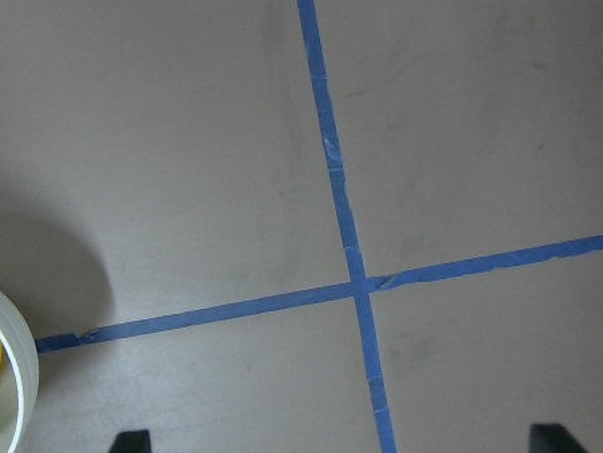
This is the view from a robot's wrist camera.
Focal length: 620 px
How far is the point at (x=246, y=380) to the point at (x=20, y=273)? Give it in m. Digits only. 0.163
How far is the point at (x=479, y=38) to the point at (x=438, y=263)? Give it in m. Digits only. 0.139
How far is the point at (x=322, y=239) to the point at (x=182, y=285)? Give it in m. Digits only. 0.095
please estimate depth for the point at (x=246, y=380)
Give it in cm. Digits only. 41.0
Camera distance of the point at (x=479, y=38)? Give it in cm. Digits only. 36.9
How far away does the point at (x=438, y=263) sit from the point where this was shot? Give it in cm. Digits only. 39.3
